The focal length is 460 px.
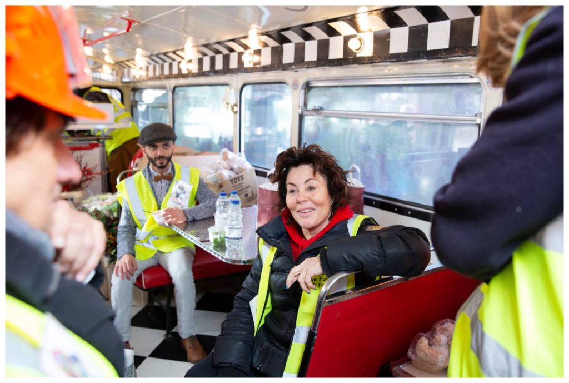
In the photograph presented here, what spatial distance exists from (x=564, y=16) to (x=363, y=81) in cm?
340

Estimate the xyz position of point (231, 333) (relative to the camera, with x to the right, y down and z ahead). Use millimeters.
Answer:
(-234, 628, 2010)

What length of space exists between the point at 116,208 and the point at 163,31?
2.57m

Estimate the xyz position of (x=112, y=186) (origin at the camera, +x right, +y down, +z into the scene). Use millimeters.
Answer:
(-2365, -69, 6258)

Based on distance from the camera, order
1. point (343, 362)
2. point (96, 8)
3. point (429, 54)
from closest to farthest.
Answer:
point (343, 362) → point (429, 54) → point (96, 8)

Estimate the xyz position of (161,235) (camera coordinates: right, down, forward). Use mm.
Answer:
(-926, 332, 3438)

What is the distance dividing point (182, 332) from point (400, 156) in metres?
2.24

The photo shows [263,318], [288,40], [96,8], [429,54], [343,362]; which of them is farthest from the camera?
[288,40]

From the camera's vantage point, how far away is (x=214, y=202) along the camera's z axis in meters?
3.62

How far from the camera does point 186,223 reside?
3.40 m

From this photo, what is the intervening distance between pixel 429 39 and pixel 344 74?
101cm

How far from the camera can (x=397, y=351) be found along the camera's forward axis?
1904mm

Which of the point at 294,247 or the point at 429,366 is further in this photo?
the point at 294,247

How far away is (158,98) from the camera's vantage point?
28.8 feet

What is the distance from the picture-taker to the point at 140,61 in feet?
26.2

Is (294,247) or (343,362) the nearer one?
(343,362)

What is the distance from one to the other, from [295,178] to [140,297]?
2.48 metres

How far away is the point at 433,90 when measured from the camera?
138 inches

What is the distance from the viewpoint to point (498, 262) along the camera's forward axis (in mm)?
738

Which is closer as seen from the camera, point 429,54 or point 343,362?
point 343,362

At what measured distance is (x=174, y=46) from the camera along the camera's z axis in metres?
6.33

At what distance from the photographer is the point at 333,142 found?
4594mm

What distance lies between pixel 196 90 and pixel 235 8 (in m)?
3.75
